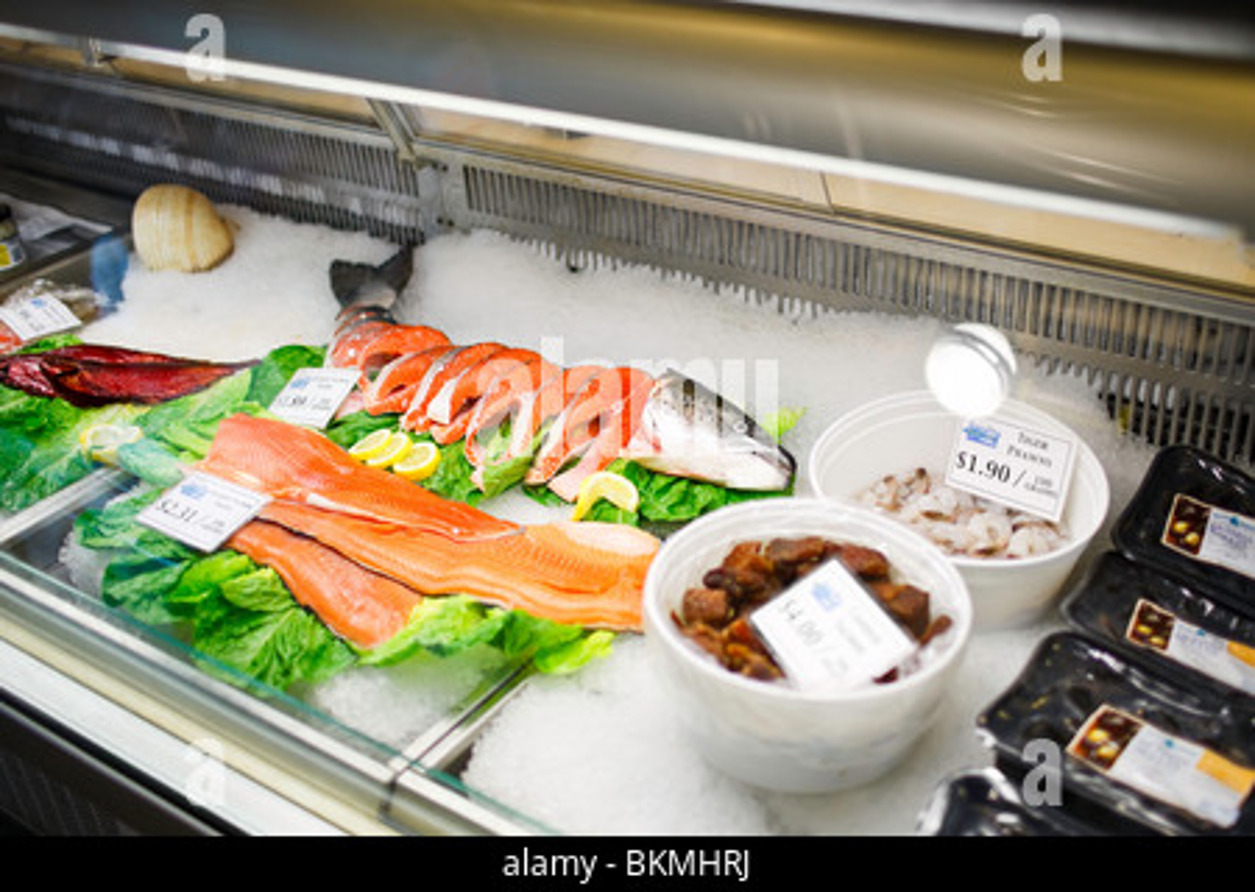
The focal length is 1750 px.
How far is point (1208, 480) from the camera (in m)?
1.379
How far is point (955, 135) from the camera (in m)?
1.022
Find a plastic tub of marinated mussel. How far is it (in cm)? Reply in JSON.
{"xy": [804, 639], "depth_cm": 121.7}
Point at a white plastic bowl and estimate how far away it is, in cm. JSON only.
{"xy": [779, 709], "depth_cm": 115.6}
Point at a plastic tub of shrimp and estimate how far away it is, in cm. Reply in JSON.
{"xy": [952, 514], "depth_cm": 140.2}
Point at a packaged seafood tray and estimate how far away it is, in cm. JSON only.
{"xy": [994, 809], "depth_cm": 115.1}
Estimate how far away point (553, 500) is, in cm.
157.7
